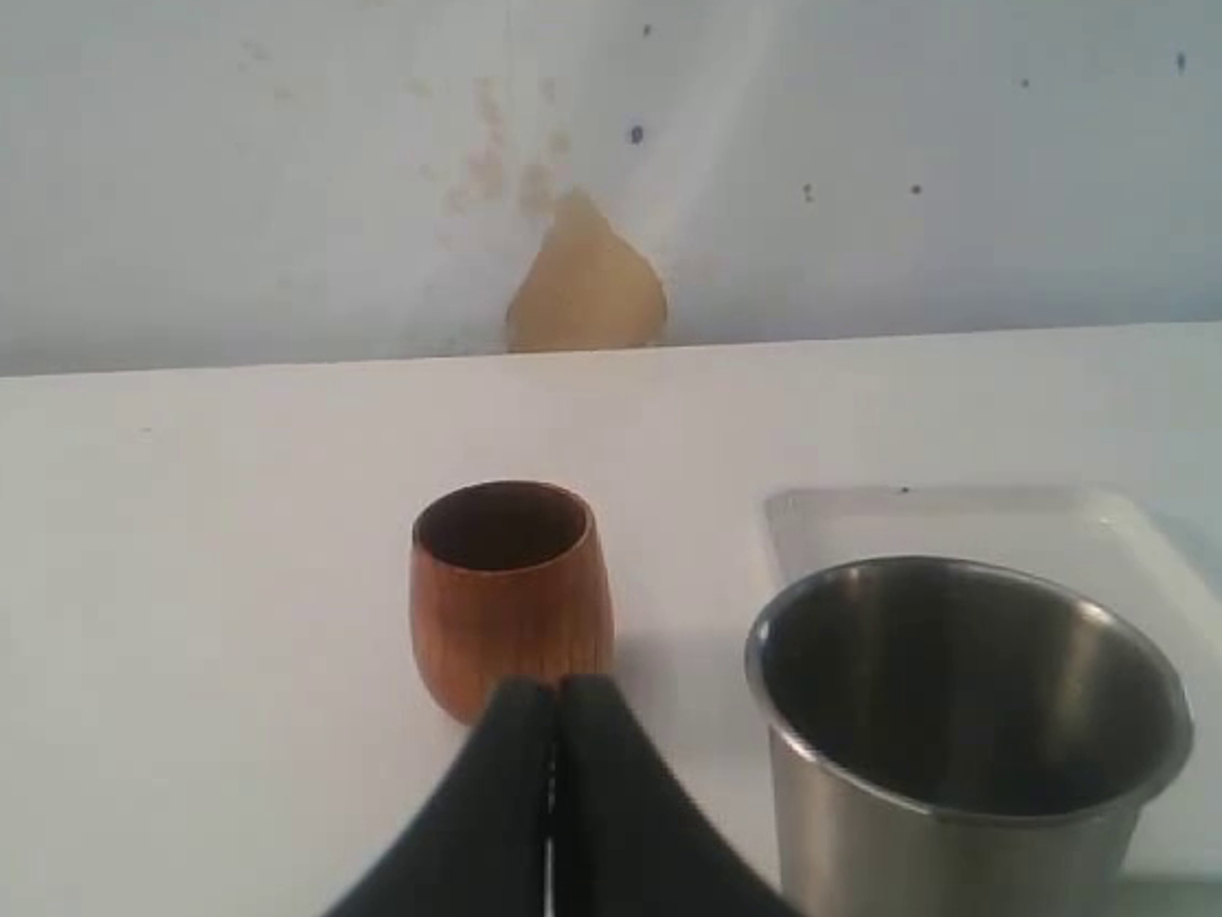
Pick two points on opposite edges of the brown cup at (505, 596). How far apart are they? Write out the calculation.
True span: about 7.0 cm
Edge pixels: (410, 618), (605, 575)
Span in the image = sqrt((605 - 410)^2 + (618 - 575)^2) = 200 px
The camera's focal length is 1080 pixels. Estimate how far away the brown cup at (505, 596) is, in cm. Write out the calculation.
Depth = focal length * true span / span in the image = 1080 * 7.0 / 200 = 37.8 cm
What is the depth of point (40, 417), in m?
0.664
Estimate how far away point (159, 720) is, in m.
0.423
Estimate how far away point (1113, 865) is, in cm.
24.6
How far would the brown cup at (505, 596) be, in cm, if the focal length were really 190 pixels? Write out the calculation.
Depth = focal length * true span / span in the image = 190 * 7.0 / 200 = 6.7 cm
